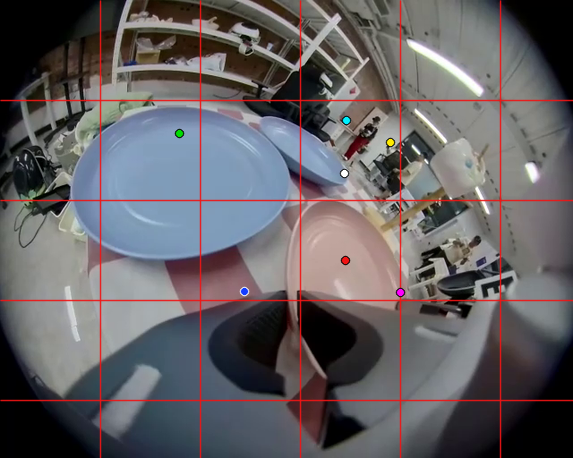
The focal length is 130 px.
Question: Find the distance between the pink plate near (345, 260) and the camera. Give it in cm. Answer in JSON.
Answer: {"answer_cm": 17.2}

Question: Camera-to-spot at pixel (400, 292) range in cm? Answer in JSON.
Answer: {"answer_cm": 16.7}

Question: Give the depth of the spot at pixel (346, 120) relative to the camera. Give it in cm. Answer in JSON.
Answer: {"answer_cm": 319.3}

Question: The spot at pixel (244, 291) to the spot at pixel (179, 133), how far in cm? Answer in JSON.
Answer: {"answer_cm": 23.7}

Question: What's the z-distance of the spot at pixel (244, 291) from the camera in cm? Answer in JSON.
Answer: {"answer_cm": 11.3}

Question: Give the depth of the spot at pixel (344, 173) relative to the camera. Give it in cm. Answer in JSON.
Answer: {"answer_cm": 32.6}

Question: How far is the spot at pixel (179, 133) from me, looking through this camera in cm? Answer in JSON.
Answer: {"answer_cm": 14.5}

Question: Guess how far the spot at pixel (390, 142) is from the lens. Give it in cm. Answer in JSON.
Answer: {"answer_cm": 379.5}

